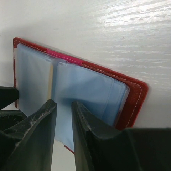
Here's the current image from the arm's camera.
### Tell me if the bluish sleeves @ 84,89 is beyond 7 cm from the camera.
Yes.

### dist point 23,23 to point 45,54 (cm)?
5.3

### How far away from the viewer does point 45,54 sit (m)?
0.161

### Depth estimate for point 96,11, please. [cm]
12.6

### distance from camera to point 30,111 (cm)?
19.7

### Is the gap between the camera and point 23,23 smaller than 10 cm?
No.

